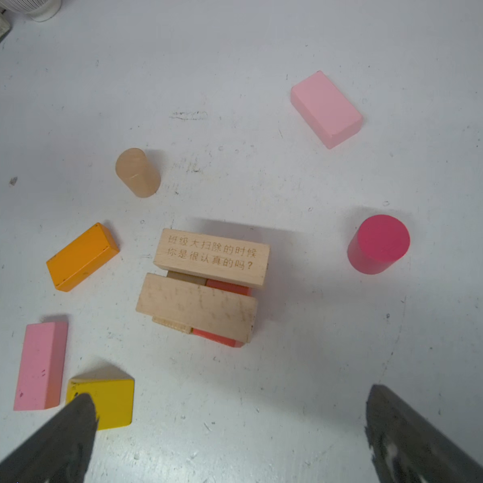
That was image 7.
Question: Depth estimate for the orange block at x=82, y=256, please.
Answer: 226 mm

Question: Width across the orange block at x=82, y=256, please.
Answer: 31 mm

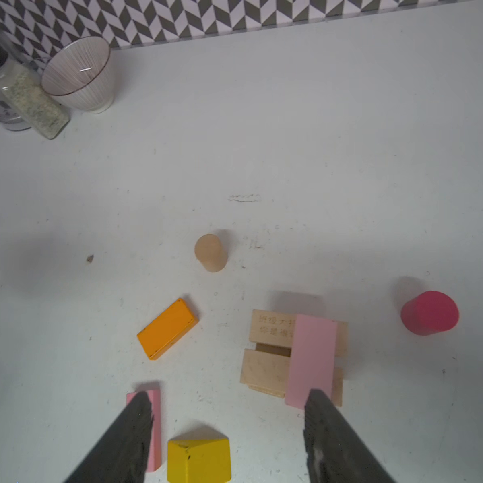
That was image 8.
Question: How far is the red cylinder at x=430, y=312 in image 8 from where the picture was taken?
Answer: 205 mm

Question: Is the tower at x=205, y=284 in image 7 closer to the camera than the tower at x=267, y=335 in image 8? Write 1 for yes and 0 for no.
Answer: 1

